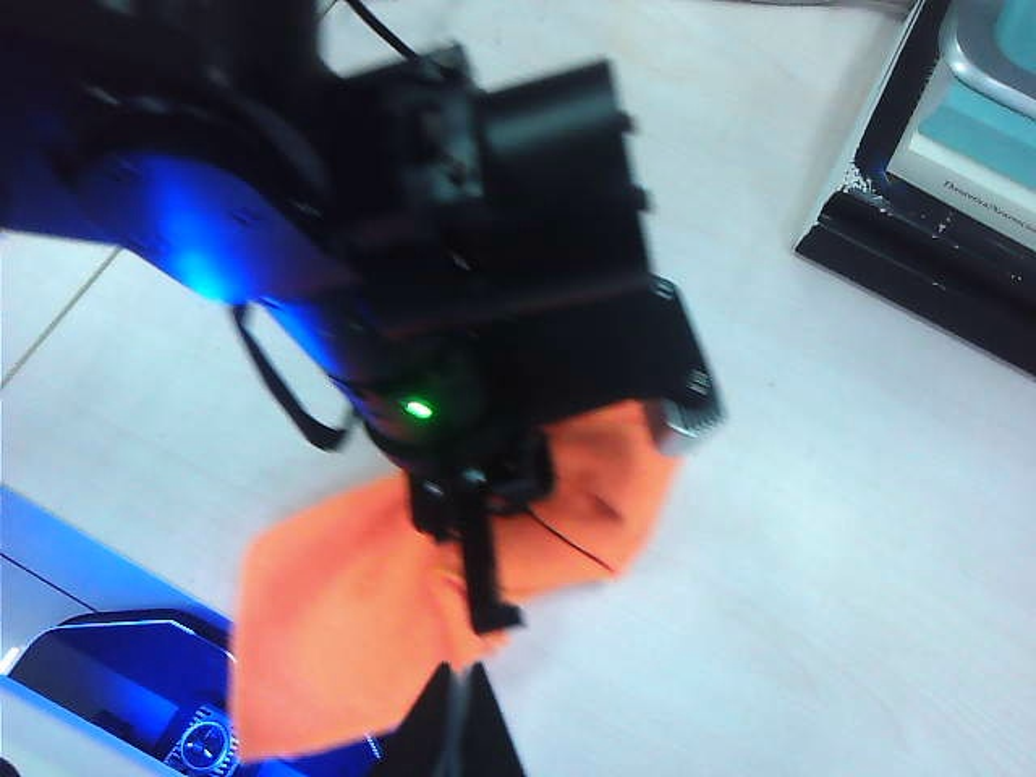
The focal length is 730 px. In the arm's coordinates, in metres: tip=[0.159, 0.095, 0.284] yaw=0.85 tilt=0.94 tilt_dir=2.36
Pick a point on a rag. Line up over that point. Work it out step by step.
Rag: at (342, 622)
Going straight down, the gripper lands at: (461, 683)
Gap right in the image ≈ -0.056 m
Gap up in the image ≈ 0.024 m
Image right, in the arm's axes = (cos(yaw), sin(yaw)) = (cos(0.85), sin(0.85)) = (0.660, 0.751)
Image up, in the arm's axes = (-sin(yaw), cos(yaw)) = (-0.751, 0.660)
Move = gap right · image right + gap up · image up = -0.056 · (0.660, 0.751) + 0.024 · (-0.751, 0.660) = (-0.055, -0.026) m
Goal = tip + move = (0.159, 0.095) + (-0.055, -0.026) = (0.104, 0.069) m
Length of the move = √((-0.055)² + (-0.026)²) = 0.061 m
Lined up before moving (within 0.02 m)? 0.061 ≥ 0.02, so no
